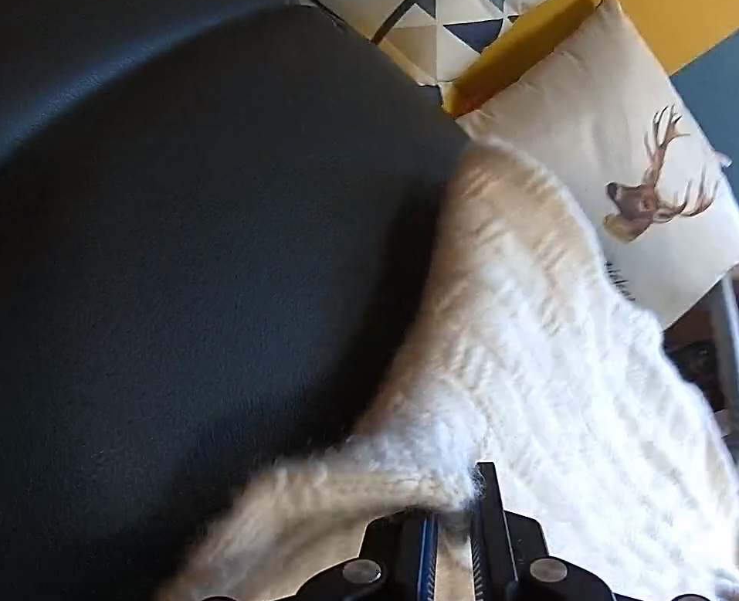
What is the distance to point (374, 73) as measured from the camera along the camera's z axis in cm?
22.6

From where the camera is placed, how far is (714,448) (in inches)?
11.00

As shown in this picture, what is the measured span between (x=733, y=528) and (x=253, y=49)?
1.515ft

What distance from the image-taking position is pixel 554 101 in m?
0.565

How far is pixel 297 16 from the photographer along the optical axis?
0.213 metres

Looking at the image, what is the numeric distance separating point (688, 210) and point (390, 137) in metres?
0.600

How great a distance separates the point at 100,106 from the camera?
0.430 ft

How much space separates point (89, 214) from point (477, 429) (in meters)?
0.125

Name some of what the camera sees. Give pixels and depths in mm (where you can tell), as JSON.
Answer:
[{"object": "white knitted sweater", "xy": [572, 382]}, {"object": "dark leather seat", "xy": [109, 228], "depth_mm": 116}]

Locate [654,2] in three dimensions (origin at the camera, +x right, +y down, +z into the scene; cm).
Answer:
(39.1, -46.2, 51.4)

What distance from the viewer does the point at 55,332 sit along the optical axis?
0.317 feet

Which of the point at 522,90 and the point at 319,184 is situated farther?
the point at 522,90

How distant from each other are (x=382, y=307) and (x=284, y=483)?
0.246 ft

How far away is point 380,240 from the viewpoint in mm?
176

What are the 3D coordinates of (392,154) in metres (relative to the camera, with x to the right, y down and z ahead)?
(0.009, -0.064, 0.203)

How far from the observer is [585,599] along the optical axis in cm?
5.8

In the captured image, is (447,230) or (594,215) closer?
(447,230)
